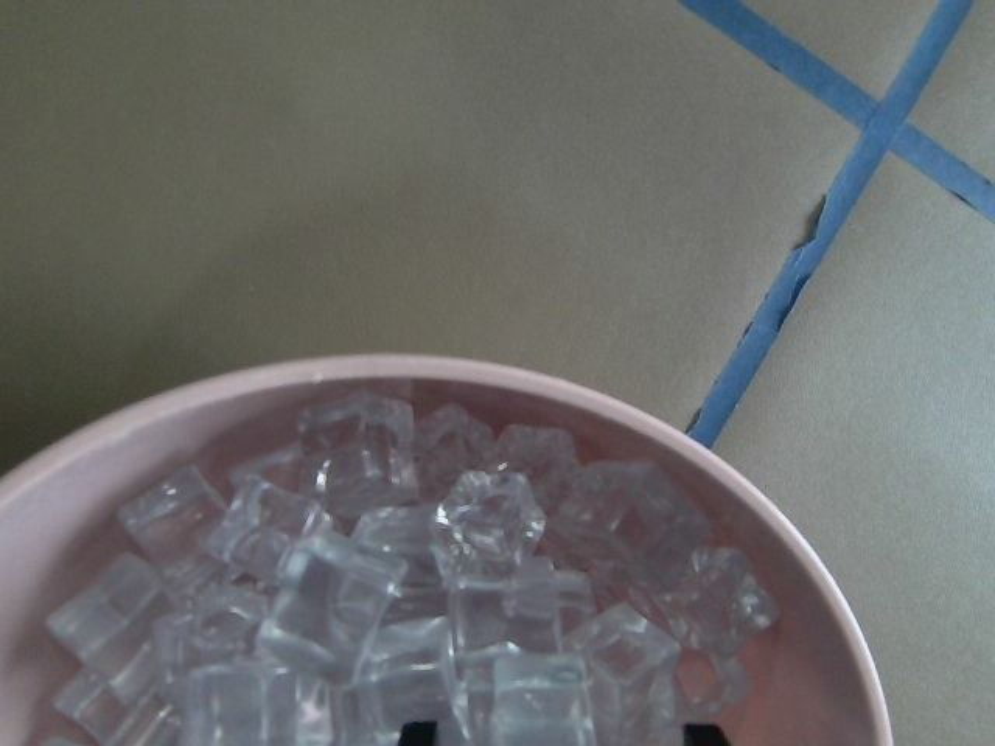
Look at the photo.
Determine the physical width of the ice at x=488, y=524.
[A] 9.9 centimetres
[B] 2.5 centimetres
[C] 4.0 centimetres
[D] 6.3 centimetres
[B]

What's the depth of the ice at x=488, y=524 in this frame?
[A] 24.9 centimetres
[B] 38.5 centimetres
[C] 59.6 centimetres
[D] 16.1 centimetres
[D]

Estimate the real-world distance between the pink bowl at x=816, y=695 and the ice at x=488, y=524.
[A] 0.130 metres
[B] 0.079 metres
[B]

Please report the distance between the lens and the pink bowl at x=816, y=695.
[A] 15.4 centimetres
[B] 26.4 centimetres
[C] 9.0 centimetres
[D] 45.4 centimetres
[A]

